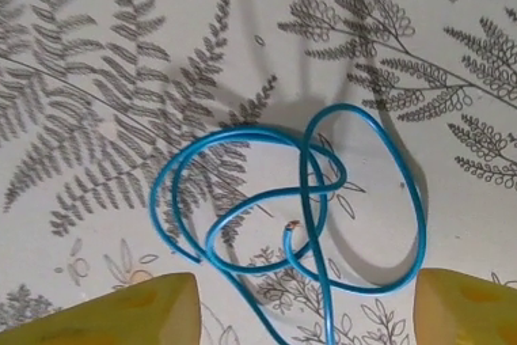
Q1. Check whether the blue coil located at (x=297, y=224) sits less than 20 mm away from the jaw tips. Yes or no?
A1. no

